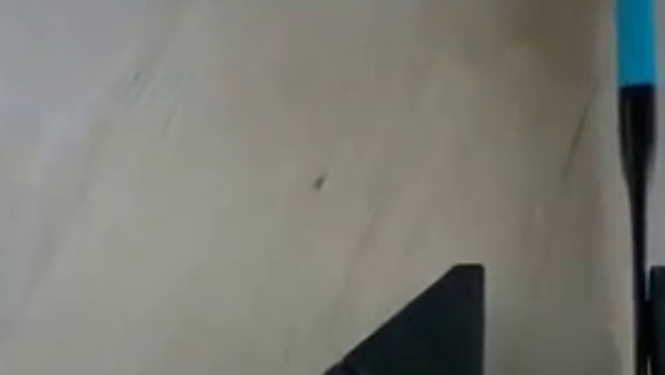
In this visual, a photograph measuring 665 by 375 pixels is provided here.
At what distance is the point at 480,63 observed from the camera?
0.139m

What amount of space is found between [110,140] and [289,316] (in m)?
0.045

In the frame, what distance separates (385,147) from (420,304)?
0.049 metres

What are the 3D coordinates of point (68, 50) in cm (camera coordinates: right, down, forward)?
(-4.6, -2.5, 15.4)

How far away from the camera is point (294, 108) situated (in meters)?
0.142

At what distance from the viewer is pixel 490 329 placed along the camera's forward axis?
12.1 cm

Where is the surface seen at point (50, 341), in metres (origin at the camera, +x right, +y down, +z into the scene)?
(-0.042, 0.023, 0.133)

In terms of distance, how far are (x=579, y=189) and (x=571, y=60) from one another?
0.081ft

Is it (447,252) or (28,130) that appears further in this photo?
(28,130)

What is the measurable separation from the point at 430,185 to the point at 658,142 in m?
0.039

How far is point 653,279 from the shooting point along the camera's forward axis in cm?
9.8

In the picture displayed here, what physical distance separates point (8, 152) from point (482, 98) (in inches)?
3.18

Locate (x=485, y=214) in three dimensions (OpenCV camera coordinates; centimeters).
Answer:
(2.5, 0.4, 12.8)

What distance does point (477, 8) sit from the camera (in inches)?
5.66

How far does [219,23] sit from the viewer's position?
0.498 ft

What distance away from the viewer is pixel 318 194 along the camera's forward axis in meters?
0.135

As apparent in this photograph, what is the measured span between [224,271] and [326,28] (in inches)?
1.85

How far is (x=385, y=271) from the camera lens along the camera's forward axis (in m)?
0.128

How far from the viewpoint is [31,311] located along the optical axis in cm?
13.6
